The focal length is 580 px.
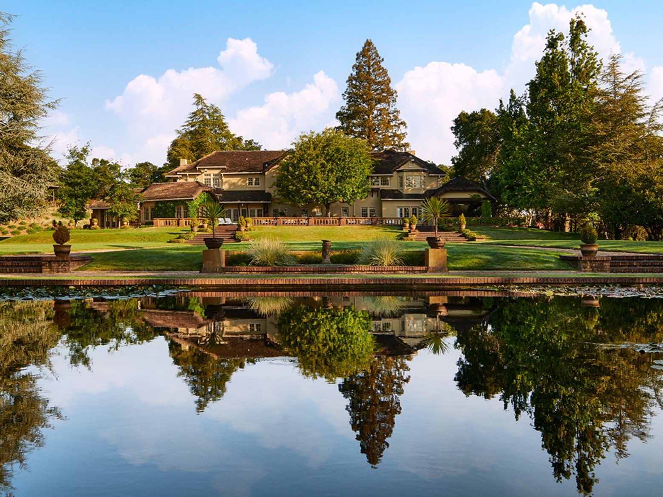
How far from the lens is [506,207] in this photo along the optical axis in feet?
201

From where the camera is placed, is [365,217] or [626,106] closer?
[626,106]

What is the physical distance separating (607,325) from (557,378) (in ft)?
14.5

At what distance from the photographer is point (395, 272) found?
20.8m

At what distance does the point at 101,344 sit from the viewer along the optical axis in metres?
9.35

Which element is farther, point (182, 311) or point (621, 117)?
point (621, 117)

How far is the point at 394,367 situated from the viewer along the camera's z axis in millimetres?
7621

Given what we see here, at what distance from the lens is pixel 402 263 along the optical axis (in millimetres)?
22029

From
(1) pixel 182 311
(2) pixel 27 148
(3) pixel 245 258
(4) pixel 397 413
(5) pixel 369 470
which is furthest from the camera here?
(2) pixel 27 148

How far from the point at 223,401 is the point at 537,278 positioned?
578 inches

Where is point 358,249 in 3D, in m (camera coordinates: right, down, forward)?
(1.11, 0.03, 23.36)

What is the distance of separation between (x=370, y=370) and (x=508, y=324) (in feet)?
15.1

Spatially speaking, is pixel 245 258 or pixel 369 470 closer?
pixel 369 470

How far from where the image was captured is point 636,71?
44453 mm

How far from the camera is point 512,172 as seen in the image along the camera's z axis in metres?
54.7

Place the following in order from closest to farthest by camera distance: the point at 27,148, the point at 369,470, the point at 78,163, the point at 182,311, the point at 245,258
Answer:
the point at 369,470 → the point at 182,311 → the point at 245,258 → the point at 27,148 → the point at 78,163

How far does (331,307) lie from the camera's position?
528 inches

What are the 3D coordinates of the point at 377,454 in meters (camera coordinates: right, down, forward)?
(0.39, 1.74, 4.87)

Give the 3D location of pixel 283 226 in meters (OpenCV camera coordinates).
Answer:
(-4.18, -1.89, 50.47)

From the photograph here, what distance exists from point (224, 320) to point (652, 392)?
771 cm

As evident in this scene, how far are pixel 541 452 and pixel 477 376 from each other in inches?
93.3

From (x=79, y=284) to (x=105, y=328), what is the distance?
28.3 feet

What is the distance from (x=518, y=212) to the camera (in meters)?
60.5
